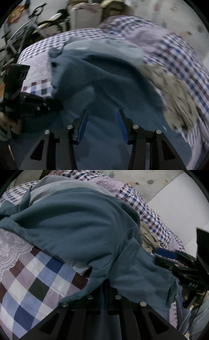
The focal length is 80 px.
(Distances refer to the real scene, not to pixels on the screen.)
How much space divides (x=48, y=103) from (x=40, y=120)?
61 mm

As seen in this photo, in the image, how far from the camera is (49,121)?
0.15m

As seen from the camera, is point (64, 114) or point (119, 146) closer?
point (119, 146)

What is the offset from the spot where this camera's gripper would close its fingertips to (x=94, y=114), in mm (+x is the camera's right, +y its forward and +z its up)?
(-20, 44, -17)

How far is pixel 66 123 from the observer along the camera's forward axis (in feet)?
0.52

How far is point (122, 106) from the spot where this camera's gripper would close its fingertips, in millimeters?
66

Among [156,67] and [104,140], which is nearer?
[104,140]

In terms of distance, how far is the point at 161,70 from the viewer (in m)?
0.28

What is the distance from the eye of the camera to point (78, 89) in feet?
0.57

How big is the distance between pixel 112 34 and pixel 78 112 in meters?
0.59

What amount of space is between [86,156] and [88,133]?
0.05m

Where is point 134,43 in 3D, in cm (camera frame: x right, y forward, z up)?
(21.5, 45.6, 32.2)

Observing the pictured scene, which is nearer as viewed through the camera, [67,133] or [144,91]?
[67,133]

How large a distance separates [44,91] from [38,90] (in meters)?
0.03

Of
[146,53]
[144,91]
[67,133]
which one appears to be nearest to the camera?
[67,133]

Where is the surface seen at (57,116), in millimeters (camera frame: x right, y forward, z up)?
(-108, 162, -61)

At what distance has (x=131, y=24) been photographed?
1.407ft

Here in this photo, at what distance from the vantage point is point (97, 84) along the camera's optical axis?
7.07 inches

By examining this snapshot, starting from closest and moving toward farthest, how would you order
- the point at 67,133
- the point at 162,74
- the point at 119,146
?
the point at 67,133 < the point at 119,146 < the point at 162,74

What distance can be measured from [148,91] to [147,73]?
5.06 inches

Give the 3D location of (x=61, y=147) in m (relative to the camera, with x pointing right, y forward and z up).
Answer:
(-0.035, 0.048, -0.047)

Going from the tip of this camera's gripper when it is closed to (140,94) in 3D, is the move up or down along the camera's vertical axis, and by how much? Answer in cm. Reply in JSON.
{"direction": "up", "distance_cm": 2.7}

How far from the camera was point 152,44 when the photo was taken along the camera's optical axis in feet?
1.22

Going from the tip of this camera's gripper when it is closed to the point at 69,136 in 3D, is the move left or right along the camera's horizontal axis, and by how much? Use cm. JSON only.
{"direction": "left", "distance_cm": 3.3}

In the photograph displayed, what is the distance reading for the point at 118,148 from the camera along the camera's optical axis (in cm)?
13.3

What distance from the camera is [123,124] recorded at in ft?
0.28

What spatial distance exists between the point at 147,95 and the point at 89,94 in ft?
0.49
